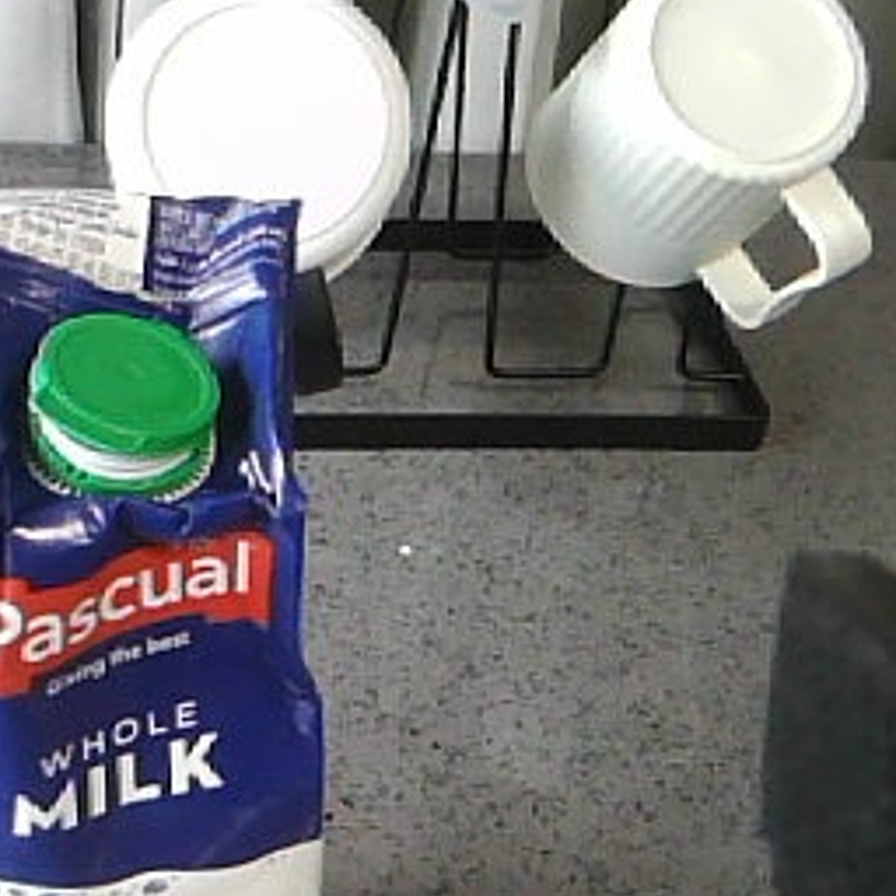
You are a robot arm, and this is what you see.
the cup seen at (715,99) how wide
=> roughly 10 centimeters
